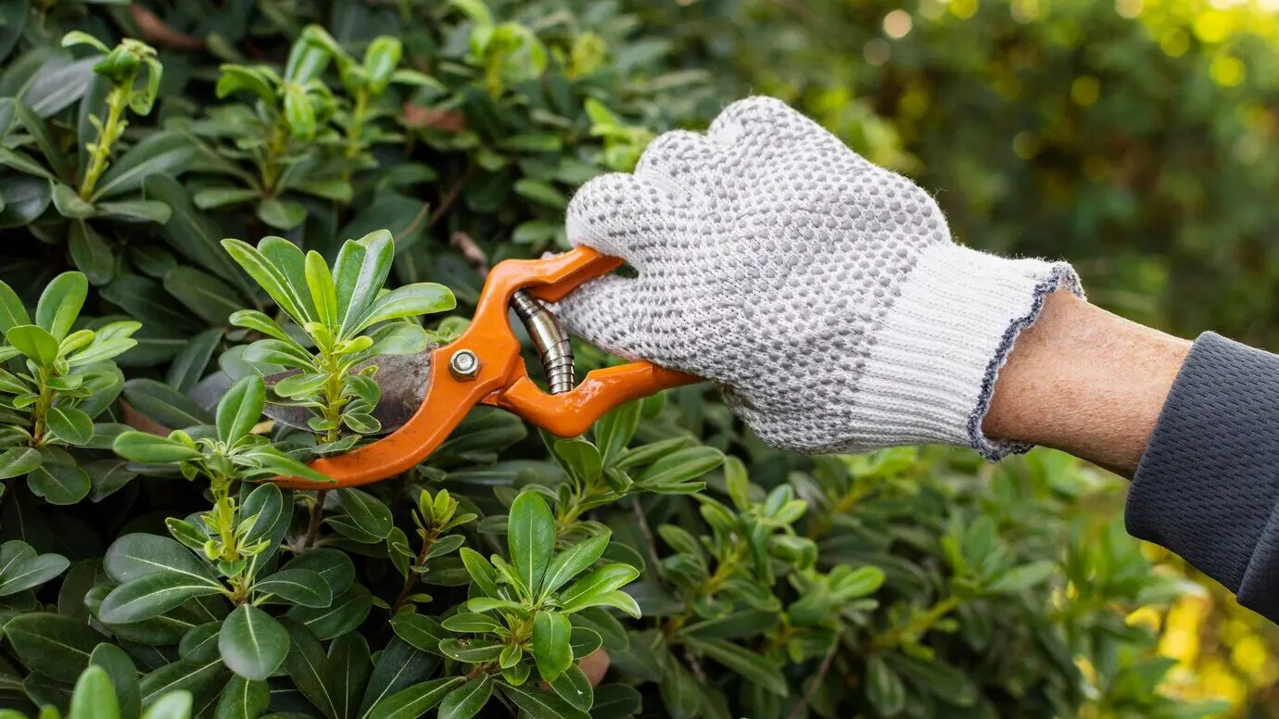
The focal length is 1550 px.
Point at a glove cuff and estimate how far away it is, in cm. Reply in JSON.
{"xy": [949, 348], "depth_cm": 56.6}
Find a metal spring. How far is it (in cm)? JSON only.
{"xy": [546, 340], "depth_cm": 58.8}
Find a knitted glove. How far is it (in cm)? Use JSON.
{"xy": [802, 285], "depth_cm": 57.0}
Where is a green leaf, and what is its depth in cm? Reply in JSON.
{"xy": [152, 597], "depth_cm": 49.2}
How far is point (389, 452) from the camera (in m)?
0.54
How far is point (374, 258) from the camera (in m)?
0.52
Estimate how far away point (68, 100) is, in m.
0.62
